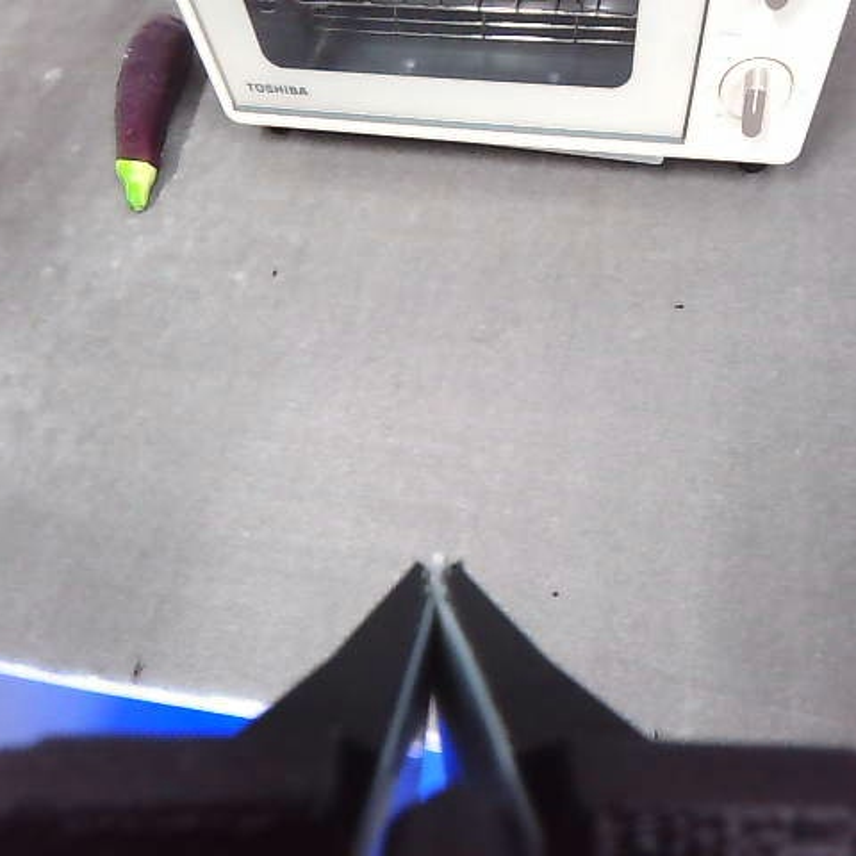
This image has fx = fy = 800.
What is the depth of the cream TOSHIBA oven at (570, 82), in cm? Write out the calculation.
Real span ≈ 35.9 cm
Endpoints: (213, 82), (823, 82)
Span in the image = 823 - 213 = 610 px
Depth = focal length · real span / span in the image = 800 · 35.9 / 610 = 47.1 cm
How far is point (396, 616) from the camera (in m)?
0.11
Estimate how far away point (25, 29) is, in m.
0.66
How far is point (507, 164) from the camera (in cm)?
52.9
